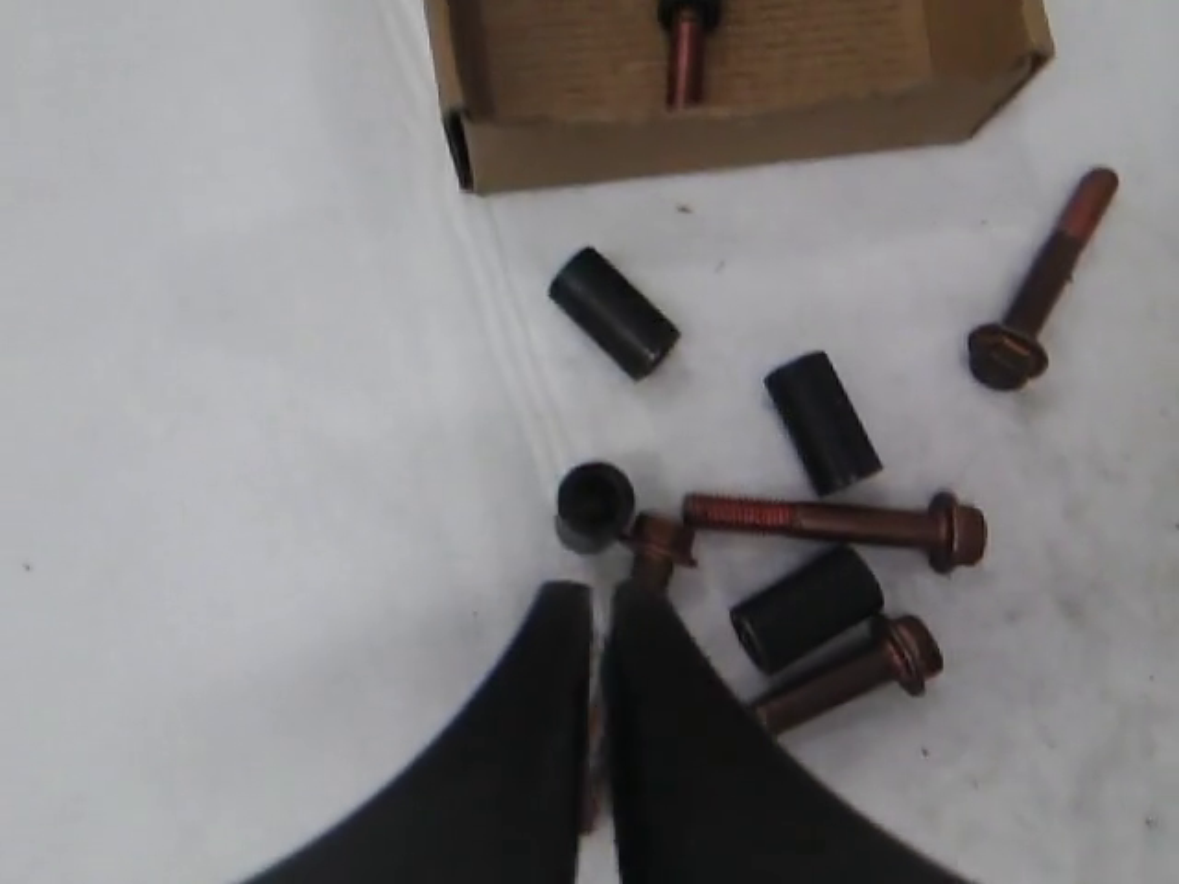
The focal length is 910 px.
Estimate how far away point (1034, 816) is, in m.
0.224
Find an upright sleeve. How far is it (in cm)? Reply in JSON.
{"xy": [594, 507], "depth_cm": 20.5}
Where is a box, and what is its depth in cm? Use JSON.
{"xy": [737, 140], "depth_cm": 24.4}
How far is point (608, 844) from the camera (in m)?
0.217
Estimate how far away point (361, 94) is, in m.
0.260
